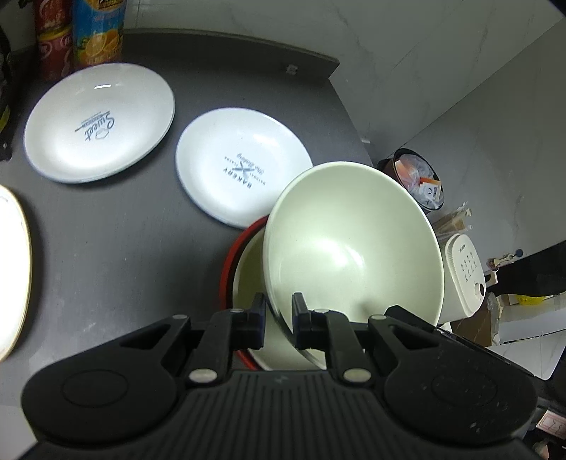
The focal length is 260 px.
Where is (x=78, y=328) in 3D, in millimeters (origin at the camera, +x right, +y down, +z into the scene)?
(-193, 88, 182)

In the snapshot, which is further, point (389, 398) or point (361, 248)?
point (361, 248)

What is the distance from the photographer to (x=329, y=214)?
20.5 cm

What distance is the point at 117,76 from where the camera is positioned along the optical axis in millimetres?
258

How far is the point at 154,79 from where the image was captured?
0.272 m

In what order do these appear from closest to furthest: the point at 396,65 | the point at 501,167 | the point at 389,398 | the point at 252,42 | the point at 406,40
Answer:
the point at 389,398
the point at 252,42
the point at 406,40
the point at 396,65
the point at 501,167

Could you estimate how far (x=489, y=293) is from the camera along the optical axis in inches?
43.58

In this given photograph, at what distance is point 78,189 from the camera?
8.79 inches

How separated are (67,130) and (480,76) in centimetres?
104.4

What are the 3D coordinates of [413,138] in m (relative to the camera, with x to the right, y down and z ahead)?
(0.519, -0.384, 0.894)

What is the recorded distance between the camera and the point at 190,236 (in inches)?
10.40

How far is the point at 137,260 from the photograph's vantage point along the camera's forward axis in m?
0.232

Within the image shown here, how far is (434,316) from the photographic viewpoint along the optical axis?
0.169 meters

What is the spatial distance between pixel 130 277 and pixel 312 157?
0.297 metres

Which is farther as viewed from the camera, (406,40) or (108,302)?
(406,40)

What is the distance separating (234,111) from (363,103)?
488mm

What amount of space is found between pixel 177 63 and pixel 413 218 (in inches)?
16.32

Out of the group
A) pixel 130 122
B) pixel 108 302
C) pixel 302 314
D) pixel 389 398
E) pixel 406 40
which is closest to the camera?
pixel 389 398

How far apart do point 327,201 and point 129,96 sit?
11.61 inches

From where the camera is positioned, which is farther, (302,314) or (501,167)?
(501,167)

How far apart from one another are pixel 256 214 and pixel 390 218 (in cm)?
15.3

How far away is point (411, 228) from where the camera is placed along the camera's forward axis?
0.194m

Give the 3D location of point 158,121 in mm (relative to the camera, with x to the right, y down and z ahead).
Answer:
(-145, -134, 265)
